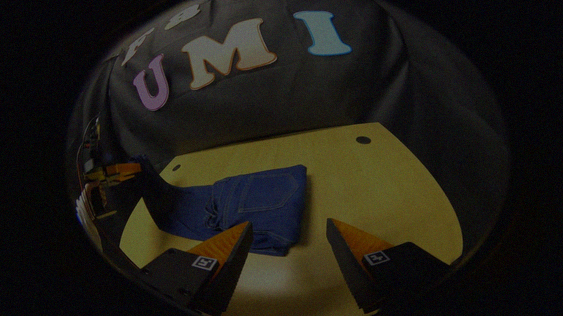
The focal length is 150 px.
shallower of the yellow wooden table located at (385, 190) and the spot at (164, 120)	The yellow wooden table located at (385, 190)
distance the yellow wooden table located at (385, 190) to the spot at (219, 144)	71 centimeters
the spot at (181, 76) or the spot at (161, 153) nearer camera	The spot at (181, 76)
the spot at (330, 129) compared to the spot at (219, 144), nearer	The spot at (330, 129)
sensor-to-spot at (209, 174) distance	53 centimeters
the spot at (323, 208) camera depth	30 centimeters
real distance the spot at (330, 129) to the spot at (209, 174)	53 centimeters
